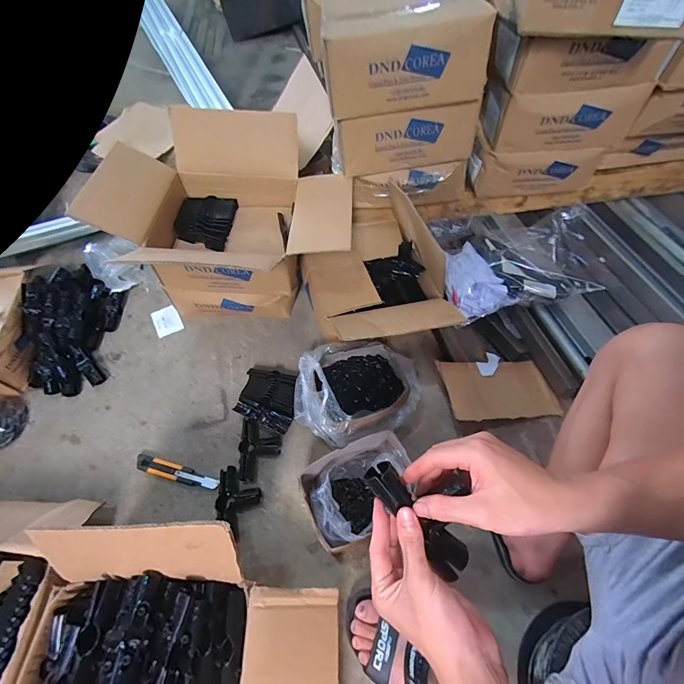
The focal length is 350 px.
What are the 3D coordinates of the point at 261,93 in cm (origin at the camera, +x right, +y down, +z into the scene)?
(-37.4, -115.9, 164.7)

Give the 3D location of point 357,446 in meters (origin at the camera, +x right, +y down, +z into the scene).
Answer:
(0.032, 0.209, 0.707)

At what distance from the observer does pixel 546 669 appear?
0.561 m

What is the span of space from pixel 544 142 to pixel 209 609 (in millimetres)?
1119

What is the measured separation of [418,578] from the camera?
31.0 cm

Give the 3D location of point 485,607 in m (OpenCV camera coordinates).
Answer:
(0.255, 0.471, 0.626)

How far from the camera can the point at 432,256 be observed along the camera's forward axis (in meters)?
0.776

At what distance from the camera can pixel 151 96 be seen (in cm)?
168.3

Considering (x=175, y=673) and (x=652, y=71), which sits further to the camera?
(x=652, y=71)

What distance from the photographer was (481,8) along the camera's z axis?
60.6cm

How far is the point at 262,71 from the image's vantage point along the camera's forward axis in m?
1.742

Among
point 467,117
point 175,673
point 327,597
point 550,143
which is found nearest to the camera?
point 175,673

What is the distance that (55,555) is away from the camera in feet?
1.560

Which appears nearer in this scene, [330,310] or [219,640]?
[219,640]

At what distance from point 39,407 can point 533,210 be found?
4.640 feet

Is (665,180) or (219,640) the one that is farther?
(665,180)

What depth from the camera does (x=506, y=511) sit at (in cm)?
30.1

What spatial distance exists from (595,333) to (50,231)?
1.433 metres

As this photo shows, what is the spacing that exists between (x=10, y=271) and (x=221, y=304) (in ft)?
1.751

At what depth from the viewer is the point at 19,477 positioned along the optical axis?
737 mm

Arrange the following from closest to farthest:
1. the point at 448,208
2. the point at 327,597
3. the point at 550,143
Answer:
1. the point at 327,597
2. the point at 550,143
3. the point at 448,208

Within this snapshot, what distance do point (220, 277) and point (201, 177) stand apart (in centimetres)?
27.7

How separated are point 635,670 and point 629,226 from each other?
1.054m
